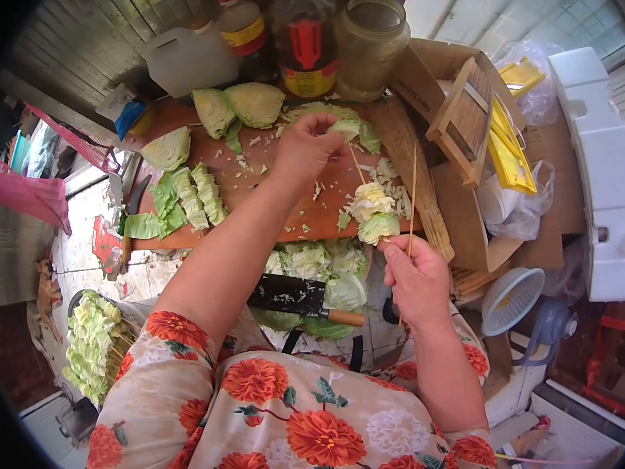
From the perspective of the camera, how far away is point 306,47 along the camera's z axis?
11.04 inches

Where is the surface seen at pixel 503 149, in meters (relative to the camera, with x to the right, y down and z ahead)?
(0.379, -0.169, 0.348)

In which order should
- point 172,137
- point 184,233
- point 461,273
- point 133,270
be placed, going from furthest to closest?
point 133,270
point 461,273
point 184,233
point 172,137

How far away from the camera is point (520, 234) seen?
1.270ft

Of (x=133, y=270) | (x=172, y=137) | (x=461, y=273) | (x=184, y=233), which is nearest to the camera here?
(x=172, y=137)

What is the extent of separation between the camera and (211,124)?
42.6 centimetres

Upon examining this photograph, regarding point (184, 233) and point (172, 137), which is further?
point (184, 233)

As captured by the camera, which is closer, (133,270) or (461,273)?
(461,273)

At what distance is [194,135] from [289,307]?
443 mm

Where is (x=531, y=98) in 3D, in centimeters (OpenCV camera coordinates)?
(57.4, -36.2, 35.5)

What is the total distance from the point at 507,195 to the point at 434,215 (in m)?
0.214

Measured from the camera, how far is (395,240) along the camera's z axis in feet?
0.924

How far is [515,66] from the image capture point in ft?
1.230

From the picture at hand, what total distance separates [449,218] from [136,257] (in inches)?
40.96

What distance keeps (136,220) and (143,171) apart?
0.123 metres

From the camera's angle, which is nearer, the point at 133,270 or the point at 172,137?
the point at 172,137

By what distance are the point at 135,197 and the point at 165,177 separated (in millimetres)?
110

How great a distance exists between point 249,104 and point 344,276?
16.72 inches

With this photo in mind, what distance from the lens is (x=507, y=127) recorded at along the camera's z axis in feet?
1.224

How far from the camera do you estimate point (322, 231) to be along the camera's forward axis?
47.3cm

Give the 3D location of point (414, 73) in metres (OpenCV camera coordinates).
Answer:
(0.175, -0.285, 0.327)

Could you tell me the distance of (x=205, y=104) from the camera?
1.293 feet

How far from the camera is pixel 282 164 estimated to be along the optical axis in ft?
0.951
